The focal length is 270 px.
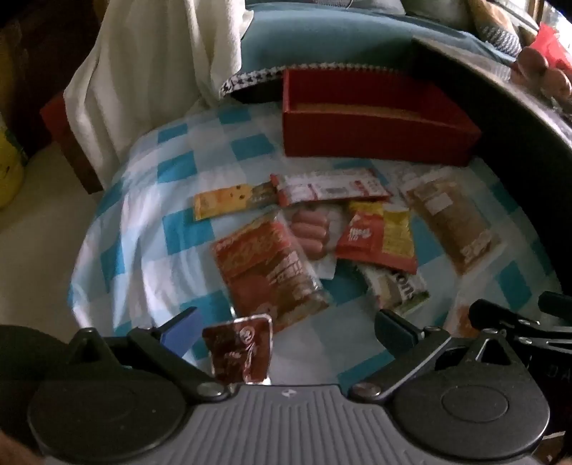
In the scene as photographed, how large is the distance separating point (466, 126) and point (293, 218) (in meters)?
0.31

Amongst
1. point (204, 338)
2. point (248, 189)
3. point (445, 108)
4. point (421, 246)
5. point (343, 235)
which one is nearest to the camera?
point (204, 338)

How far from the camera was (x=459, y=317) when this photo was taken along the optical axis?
7.85 inches

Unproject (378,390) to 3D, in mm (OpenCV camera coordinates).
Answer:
(24, 37, 60)

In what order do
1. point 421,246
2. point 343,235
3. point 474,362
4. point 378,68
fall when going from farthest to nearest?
point 378,68 > point 421,246 > point 343,235 > point 474,362

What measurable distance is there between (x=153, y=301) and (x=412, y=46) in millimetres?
616

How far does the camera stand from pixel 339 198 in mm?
268

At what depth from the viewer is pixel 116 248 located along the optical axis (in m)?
0.26

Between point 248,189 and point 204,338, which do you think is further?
point 248,189

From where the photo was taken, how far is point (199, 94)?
0.41 m

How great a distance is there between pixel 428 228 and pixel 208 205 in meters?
0.25

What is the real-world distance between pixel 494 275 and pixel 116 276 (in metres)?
0.42

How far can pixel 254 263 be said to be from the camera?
0.23 metres

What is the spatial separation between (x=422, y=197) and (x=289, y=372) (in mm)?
237

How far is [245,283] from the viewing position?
229 mm

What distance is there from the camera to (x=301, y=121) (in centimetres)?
29.3

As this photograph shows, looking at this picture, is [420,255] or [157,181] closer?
[420,255]

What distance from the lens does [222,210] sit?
27.7 cm

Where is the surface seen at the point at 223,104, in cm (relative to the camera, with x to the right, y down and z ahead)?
(-11.9, -26.6, 43.2)

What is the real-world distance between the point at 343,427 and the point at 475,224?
0.966 ft

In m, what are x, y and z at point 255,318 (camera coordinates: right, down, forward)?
(-0.026, 0.056, 0.209)

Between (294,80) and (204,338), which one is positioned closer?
(204,338)

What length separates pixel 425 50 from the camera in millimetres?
347
